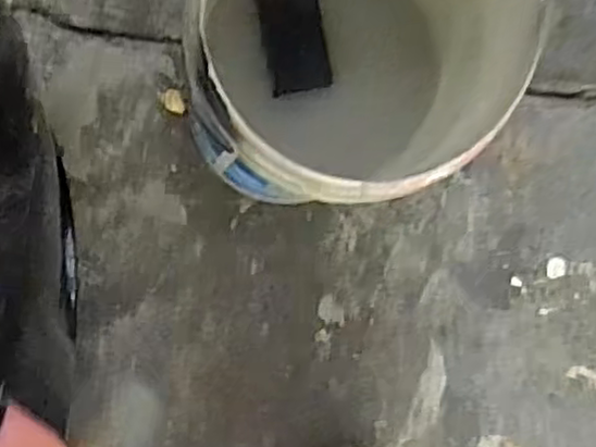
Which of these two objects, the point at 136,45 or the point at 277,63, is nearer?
the point at 277,63

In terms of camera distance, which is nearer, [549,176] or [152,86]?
[152,86]

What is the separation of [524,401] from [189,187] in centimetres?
54.8

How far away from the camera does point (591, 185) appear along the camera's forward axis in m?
1.144

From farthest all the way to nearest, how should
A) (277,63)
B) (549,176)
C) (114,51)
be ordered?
(549,176) → (114,51) → (277,63)

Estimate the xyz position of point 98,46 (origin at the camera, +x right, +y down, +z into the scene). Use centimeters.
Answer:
(-26.9, -23.8, 101.1)

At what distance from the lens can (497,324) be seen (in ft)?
3.606

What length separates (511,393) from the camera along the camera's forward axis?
1.107 m

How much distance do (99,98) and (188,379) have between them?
40.1 centimetres

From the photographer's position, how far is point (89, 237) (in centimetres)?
100.4

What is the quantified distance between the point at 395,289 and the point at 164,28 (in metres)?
0.467

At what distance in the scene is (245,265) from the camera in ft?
3.370

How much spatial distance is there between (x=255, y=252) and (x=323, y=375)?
0.636 feet

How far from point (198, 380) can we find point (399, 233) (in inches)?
13.24

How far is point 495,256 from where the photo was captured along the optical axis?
1.104 metres

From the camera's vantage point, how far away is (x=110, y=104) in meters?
1.012

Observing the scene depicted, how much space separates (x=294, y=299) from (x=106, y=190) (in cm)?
29.6

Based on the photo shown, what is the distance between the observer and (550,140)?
44.24 inches

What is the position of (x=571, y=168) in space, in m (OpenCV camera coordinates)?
(0.354, -0.069, 1.136)

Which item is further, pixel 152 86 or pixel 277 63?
pixel 152 86

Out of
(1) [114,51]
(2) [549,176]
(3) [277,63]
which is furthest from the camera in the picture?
(2) [549,176]

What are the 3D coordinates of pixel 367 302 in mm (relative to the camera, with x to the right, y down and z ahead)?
(88, 110, 1071)

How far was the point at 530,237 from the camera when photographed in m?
1.118
